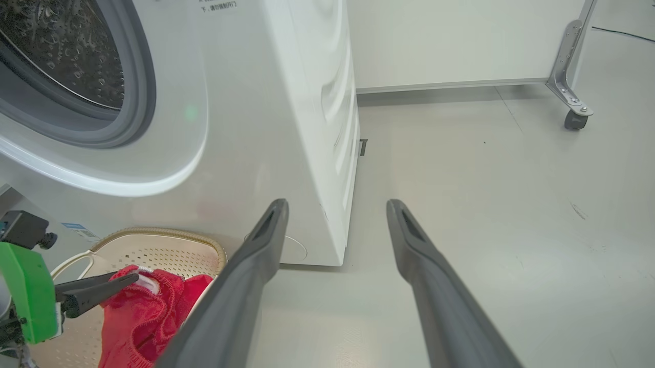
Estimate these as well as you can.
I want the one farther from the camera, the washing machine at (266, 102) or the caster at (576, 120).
the caster
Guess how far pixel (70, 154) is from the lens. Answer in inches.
roughly 13.6 in
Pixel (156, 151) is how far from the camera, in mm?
roughly 313 mm
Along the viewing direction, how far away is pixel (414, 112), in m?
roughly 0.796 m
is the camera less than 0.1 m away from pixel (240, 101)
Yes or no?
no
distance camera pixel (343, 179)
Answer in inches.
roughly 18.2 in
